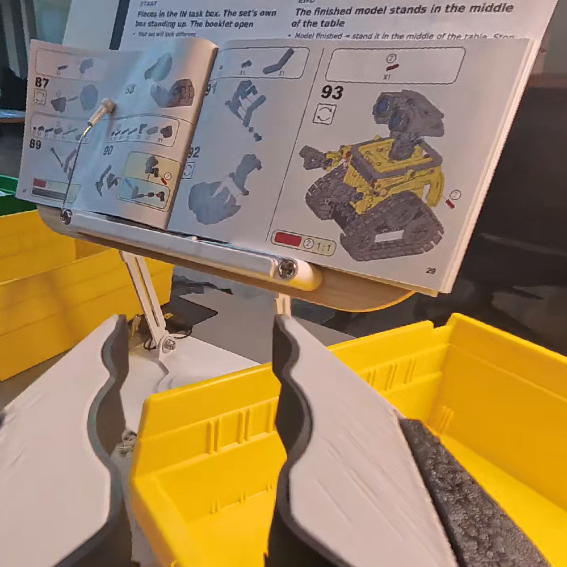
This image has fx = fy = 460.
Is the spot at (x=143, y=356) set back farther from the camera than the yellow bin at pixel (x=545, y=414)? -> Yep.
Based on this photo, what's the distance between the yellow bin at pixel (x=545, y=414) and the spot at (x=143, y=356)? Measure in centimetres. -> 36 centimetres.
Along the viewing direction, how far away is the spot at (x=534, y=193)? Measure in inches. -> 84 inches.
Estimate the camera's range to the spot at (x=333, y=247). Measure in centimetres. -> 28 centimetres.
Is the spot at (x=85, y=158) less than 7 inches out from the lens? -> Nope.
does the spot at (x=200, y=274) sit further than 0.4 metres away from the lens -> Yep.
